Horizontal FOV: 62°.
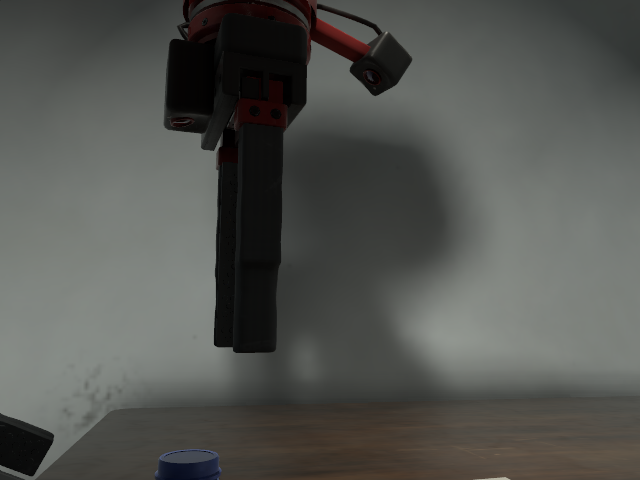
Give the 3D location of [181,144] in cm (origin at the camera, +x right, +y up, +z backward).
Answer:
(-19.3, 13.3, -74.1)

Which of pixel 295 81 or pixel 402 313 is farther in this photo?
pixel 402 313

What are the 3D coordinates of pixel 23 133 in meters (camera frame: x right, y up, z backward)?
(-0.390, 0.140, -0.701)

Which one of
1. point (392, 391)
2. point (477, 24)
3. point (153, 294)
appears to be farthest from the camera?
point (477, 24)

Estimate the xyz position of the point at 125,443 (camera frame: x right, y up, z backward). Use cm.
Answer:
(-17.2, -18.0, -47.1)

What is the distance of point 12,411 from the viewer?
64.9 cm

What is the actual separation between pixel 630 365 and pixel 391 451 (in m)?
0.57

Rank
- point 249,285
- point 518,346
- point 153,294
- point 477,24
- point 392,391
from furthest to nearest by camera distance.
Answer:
point 477,24 → point 518,346 → point 392,391 → point 153,294 → point 249,285

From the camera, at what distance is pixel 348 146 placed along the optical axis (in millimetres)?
792

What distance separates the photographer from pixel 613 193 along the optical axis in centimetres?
87.4

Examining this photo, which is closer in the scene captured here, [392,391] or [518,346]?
[392,391]

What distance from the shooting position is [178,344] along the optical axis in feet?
2.30

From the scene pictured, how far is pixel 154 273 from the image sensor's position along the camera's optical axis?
2.321ft

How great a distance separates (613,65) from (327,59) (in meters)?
0.51

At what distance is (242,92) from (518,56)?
0.78 meters

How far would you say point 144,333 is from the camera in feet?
2.28

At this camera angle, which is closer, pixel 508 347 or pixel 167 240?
pixel 167 240

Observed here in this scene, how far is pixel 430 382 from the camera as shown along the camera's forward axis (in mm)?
762

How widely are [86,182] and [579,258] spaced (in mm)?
741

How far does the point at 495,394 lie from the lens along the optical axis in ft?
2.56

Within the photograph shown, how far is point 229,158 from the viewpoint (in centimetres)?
29.6

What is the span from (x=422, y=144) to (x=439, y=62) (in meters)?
0.14

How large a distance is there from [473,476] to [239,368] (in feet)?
1.31
